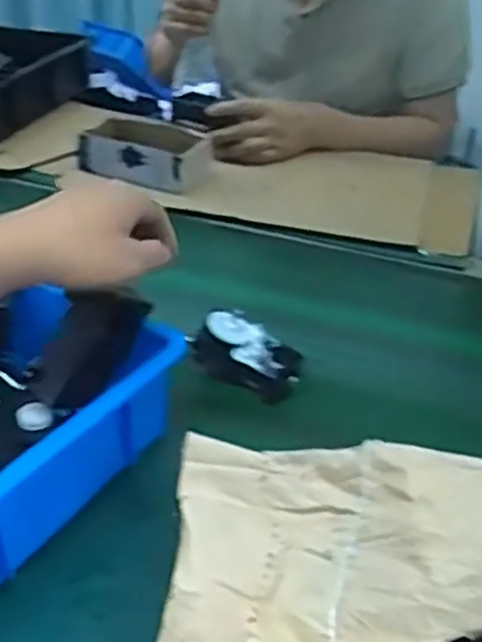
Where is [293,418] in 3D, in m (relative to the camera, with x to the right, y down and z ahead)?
(0.049, 0.090, 0.693)

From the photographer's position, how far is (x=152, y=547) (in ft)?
1.750

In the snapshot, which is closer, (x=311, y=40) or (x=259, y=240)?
(x=259, y=240)

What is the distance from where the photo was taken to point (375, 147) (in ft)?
4.137

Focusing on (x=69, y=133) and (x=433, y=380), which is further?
(x=69, y=133)

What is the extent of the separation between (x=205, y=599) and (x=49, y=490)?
17.9cm

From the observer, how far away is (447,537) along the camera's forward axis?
0.448 meters

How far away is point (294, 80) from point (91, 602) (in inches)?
42.98

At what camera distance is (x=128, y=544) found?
1.759ft

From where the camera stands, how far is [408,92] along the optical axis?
134.4cm

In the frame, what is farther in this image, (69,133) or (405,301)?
(69,133)

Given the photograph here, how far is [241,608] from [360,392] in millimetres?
356

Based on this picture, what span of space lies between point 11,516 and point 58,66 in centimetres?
104.1

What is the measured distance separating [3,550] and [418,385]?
0.439 metres

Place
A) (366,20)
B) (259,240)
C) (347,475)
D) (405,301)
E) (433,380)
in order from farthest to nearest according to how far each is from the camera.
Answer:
1. (366,20)
2. (259,240)
3. (405,301)
4. (433,380)
5. (347,475)

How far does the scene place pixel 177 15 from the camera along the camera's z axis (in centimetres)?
120.4

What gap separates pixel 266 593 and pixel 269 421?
257 millimetres

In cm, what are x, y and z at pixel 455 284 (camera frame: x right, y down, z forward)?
(26.1, -4.3, 91.2)

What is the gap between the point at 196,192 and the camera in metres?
1.096

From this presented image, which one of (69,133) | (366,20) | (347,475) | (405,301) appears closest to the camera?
(347,475)

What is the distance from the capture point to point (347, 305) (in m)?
0.855

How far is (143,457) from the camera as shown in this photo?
1.972ft

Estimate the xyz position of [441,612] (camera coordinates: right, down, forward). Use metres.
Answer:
(0.110, 0.159, 0.402)
